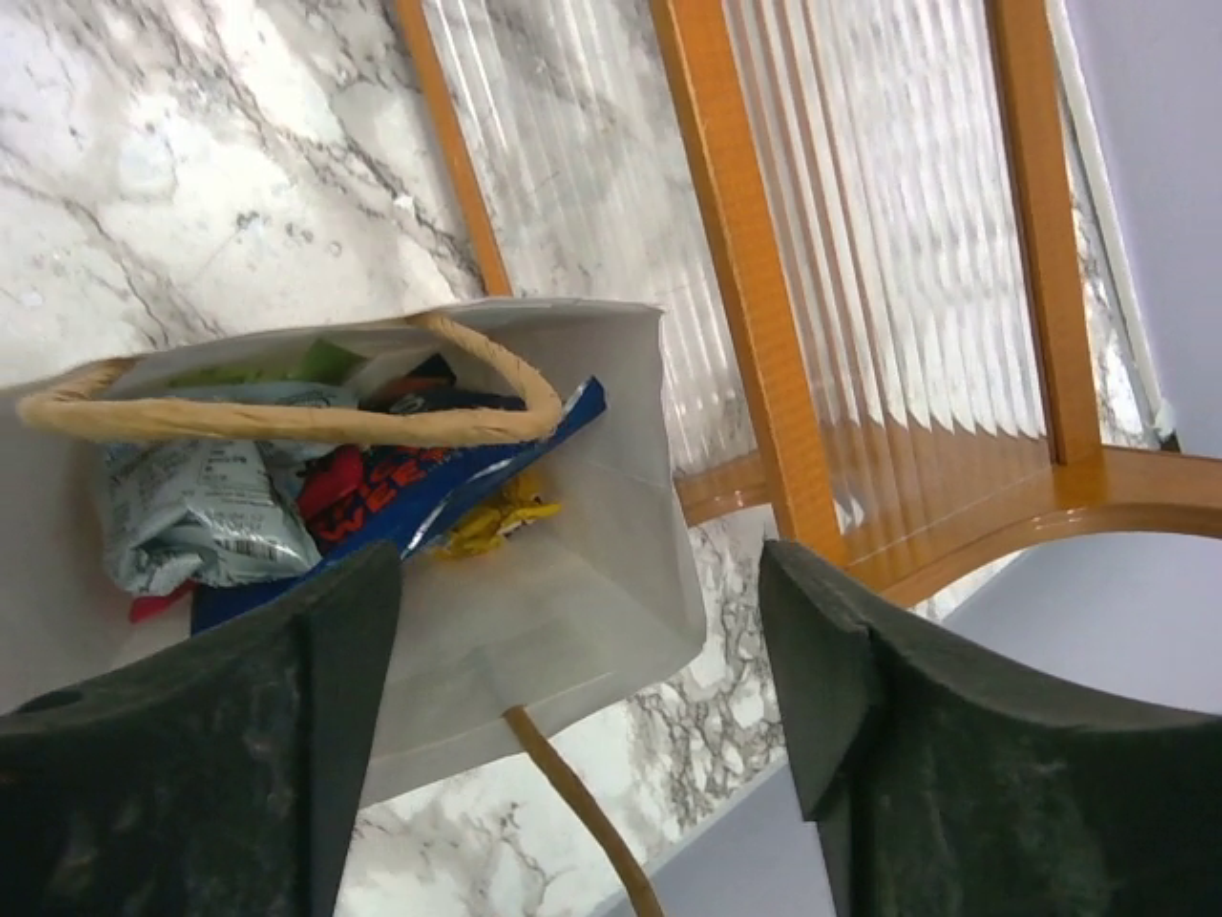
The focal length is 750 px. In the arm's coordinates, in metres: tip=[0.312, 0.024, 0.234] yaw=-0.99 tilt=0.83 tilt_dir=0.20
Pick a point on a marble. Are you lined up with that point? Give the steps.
Marble: pixel (222, 163)
Where the gripper would land, going straight down: (414, 446)
Gap right in the picture ≈ -0.073 m
Gap up in the picture ≈ 0.120 m
Picture right, in the arm's axes = (cos(yaw), sin(yaw)) = (cos(-0.99), sin(-0.99)) = (0.549, -0.836)
Picture up, in the arm's axes = (-sin(yaw), cos(yaw)) = (0.836, 0.549)
Move = gap right × picture right + gap up × picture up = -0.073 × (0.549, -0.836) + 0.120 × (0.836, 0.549) = (0.060, 0.127) m
Goal = tip + move = (0.312, 0.024) + (0.060, 0.127) = (0.372, 0.151) m
Length of the move = √(0.060² + 0.127²) = 0.140 m
Lined up (within 0.02 m)? 0.140 ≥ 0.02, so no
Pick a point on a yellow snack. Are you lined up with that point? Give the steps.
Yellow snack: pixel (516, 507)
Where the gripper would land, going straight down: (414, 446)
Gap right in the picture ≈ 0.018 m
Gap up in the picture ≈ -0.012 m
Picture right, in the arm's axes = (cos(yaw), sin(yaw)) = (cos(-0.99), sin(-0.99)) = (0.549, -0.836)
Picture up, in the arm's axes = (-sin(yaw), cos(yaw)) = (0.836, 0.549)
Move = gap right × picture right + gap up × picture up = 0.018 × (0.549, -0.836) + (-0.012) × (0.836, 0.549) = (0.000, -0.022) m
Goal = tip + move = (0.312, 0.024) + (0.000, -0.022) = (0.312, 0.002) m
Length of the move = √(0.000² + (-0.022)²) = 0.022 m
Lined up (within 0.02 m)? 0.022 ≥ 0.02, so no
